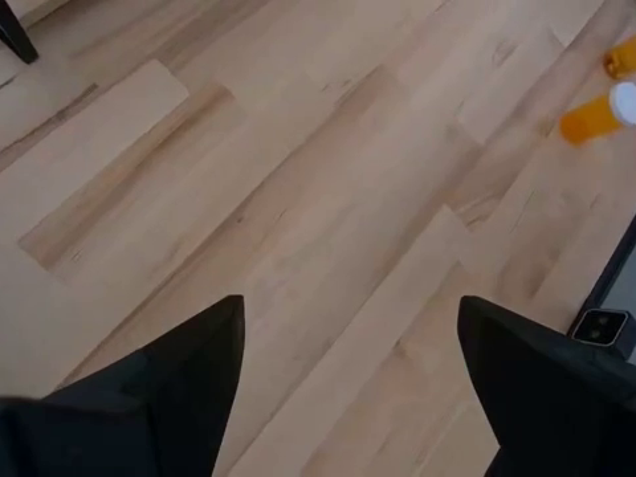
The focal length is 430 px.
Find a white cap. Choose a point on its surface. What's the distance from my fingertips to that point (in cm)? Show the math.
Where the fingertips would meet: pixel (357, 317), depth ≈ 11.0 cm
White cap: pixel (628, 104), depth ≈ 42.8 cm
Ahead = object depth - fingertip depth = 42.8 - 11.0 = 31.8 cm
Right of the fingertips ≈ 30.3 cm
Down from the fingertips ≈ -15.9 cm
Distance = √(ahead² + right² + down²) = √(31.8² + 30.3² + (-15.9)²) = 46.7 cm
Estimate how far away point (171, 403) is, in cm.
6.5
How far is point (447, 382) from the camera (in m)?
0.401
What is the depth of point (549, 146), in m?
0.477
